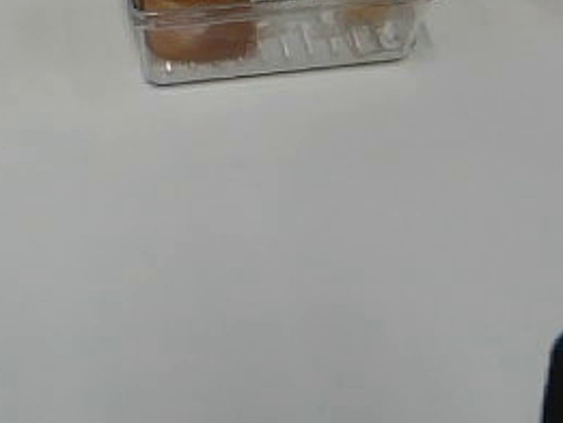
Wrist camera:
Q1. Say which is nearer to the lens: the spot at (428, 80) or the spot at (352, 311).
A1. the spot at (352, 311)

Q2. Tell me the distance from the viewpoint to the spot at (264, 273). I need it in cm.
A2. Roughly 42.2 centimeters from the viewpoint.

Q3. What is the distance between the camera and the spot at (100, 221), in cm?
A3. That's 42.9 centimeters.

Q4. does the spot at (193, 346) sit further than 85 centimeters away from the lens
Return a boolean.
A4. false

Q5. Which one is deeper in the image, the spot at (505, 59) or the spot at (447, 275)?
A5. It would be the spot at (505, 59).

